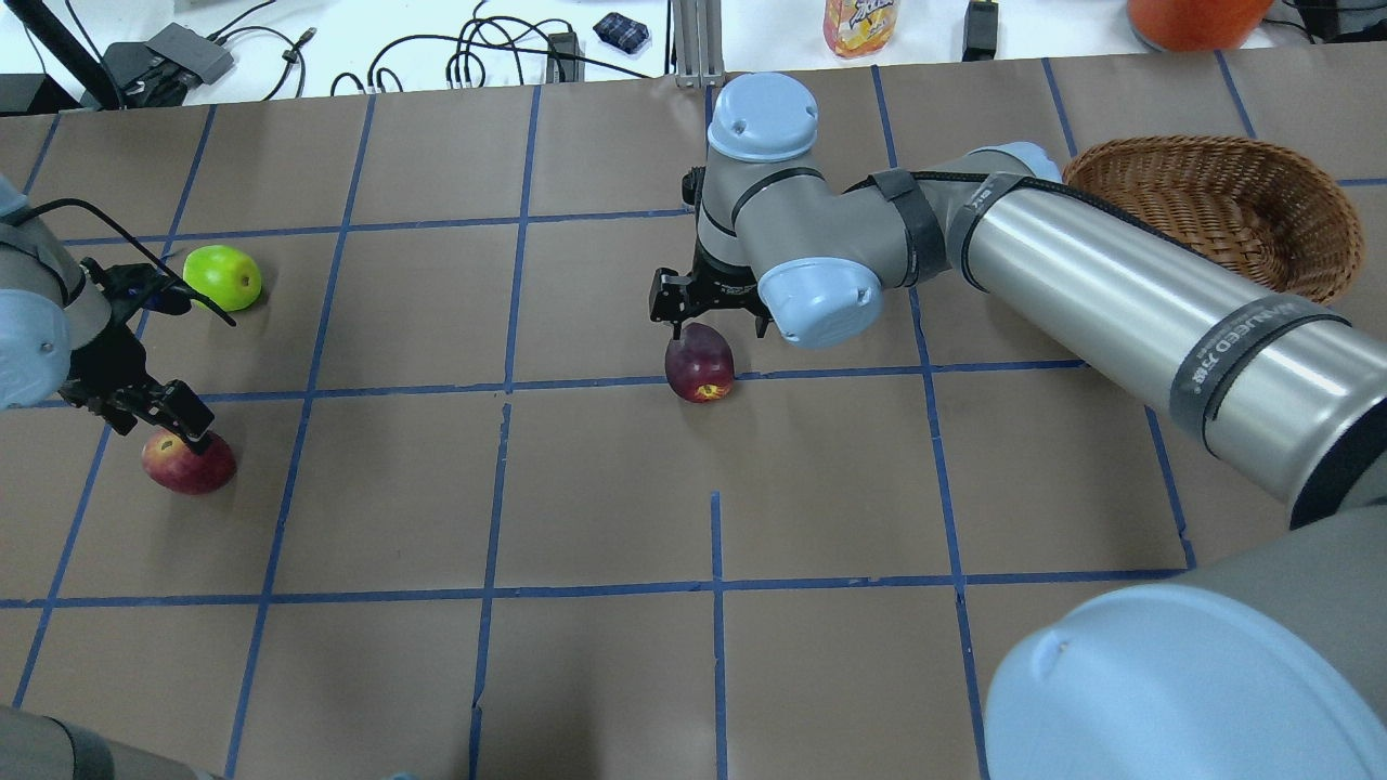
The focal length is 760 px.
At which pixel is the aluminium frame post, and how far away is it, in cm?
(697, 24), 97.7 cm
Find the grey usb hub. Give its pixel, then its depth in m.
(204, 57), 1.226 m
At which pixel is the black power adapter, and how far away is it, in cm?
(981, 21), 116.6 cm
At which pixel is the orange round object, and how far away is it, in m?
(1178, 25), 1.099 m
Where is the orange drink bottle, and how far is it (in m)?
(851, 28), 1.146 m
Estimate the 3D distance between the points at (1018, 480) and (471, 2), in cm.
115.1
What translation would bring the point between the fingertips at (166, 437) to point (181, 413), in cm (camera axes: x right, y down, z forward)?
6.9, -2.7, -7.8
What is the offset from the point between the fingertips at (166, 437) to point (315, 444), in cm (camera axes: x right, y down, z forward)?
11.7, 1.4, 8.0
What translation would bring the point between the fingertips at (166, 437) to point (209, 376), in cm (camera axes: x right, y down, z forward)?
-3.7, -6.6, 12.8
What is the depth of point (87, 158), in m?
1.09
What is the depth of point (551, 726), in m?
0.74
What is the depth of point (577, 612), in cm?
78.0
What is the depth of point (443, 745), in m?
0.74
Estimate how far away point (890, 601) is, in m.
0.77
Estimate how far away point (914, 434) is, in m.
0.84
